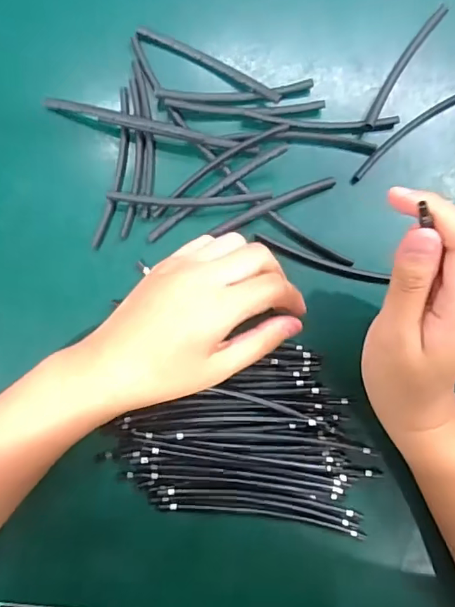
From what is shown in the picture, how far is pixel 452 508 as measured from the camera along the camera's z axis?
31.0 centimetres

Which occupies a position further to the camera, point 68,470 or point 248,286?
point 68,470

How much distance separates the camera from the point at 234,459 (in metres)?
0.34

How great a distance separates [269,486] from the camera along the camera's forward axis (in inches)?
13.32

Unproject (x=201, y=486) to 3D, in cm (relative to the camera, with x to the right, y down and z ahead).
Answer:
(-1.8, 12.3, 33.3)

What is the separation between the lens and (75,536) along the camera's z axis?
33.1cm

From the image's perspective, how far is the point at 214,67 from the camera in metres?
0.37

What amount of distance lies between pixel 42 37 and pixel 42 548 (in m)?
0.37

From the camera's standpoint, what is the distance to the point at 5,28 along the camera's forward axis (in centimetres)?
38.0

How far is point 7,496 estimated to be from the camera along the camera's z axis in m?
0.28

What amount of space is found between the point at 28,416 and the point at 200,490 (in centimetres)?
12.7

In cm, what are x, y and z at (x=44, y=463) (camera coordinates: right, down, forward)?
(-10.4, 9.1, 28.1)

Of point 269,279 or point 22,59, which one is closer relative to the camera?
point 269,279

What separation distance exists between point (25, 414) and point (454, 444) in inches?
9.96

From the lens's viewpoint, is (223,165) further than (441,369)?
Yes

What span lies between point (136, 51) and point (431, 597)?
1.432ft

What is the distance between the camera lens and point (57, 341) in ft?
1.11

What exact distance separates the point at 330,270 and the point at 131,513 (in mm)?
221

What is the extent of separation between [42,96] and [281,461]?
308 mm

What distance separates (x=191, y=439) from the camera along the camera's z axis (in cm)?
32.8

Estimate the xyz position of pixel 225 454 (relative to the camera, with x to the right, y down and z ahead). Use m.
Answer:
(-0.001, 0.102, 0.334)

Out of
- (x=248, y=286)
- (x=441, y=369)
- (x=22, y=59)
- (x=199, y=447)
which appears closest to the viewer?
(x=441, y=369)

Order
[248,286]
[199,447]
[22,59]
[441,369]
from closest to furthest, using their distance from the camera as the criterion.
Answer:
[441,369]
[248,286]
[199,447]
[22,59]
